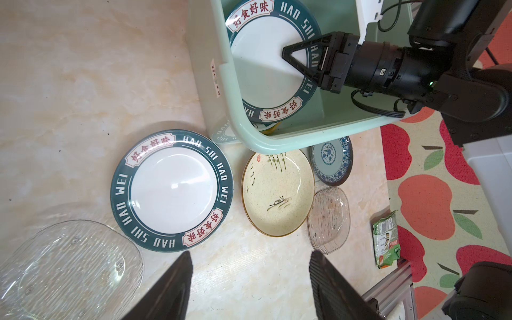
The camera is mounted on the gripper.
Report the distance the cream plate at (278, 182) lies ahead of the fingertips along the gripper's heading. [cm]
26.0
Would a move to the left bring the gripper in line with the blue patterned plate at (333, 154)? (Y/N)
N
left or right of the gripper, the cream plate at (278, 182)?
right
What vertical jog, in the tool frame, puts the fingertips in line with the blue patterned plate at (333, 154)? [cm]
11.7 down
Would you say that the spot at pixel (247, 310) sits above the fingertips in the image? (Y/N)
N
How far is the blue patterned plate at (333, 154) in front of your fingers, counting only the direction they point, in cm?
36.0
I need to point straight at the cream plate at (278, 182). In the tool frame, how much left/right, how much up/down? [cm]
6.1 right and 13.3 down
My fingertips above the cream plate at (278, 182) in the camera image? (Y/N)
N
